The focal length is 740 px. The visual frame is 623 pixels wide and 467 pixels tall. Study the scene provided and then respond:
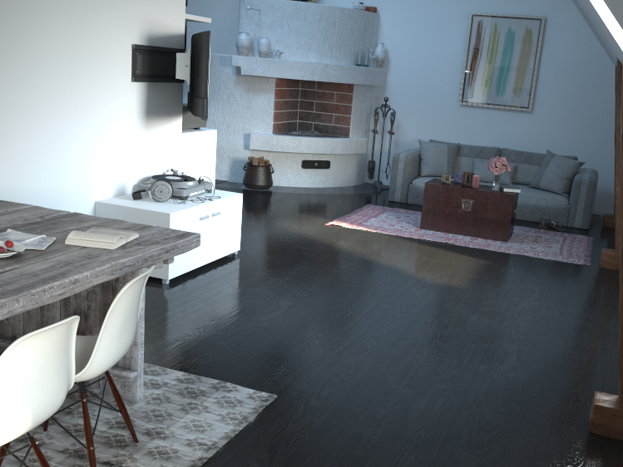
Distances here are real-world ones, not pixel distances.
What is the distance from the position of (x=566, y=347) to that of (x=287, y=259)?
2.44 meters

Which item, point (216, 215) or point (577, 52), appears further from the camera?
point (577, 52)

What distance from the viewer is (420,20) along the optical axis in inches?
392

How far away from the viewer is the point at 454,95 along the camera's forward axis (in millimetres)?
9951

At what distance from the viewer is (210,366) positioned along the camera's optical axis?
12.6 ft

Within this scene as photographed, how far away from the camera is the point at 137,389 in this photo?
3338mm

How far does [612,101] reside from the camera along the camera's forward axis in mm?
9216

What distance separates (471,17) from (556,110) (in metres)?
1.64

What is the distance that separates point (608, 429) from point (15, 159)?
362 cm

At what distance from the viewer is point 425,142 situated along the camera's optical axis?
30.6 ft

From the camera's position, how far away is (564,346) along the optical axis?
4.50 m

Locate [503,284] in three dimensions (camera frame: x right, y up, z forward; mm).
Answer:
(1536, -408, 5814)

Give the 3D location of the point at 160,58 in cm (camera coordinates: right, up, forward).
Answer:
(-114, 132, 571)

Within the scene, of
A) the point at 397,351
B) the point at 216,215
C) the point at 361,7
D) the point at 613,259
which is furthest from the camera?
the point at 361,7

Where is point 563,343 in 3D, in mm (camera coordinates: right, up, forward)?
(1590, -694, 4556)

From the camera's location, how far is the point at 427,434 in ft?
10.7

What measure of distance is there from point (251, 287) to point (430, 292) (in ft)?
4.34

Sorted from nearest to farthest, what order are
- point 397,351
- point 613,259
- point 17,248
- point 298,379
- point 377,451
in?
point 17,248 → point 377,451 → point 298,379 → point 397,351 → point 613,259

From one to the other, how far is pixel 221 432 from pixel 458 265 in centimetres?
361

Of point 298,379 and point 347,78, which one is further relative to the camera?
point 347,78

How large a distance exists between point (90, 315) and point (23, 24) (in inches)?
79.7

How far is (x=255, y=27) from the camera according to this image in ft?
30.8

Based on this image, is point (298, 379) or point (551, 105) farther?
point (551, 105)
